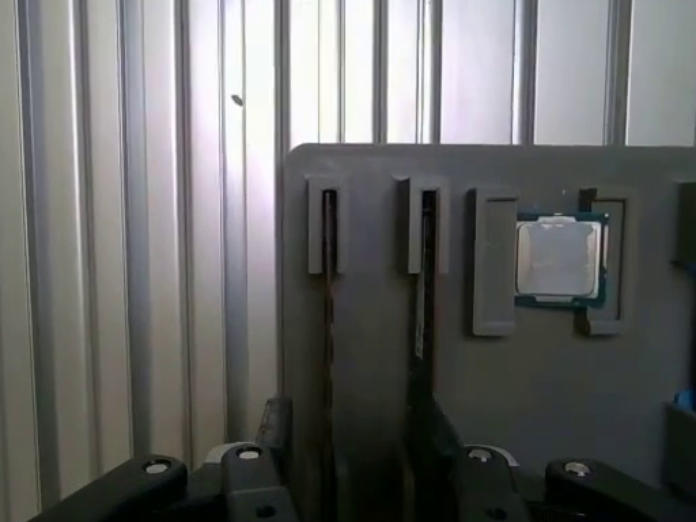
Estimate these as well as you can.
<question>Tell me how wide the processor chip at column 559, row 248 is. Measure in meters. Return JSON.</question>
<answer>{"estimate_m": 0.033}</answer>
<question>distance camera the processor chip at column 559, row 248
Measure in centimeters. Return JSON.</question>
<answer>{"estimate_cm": 20.8}</answer>
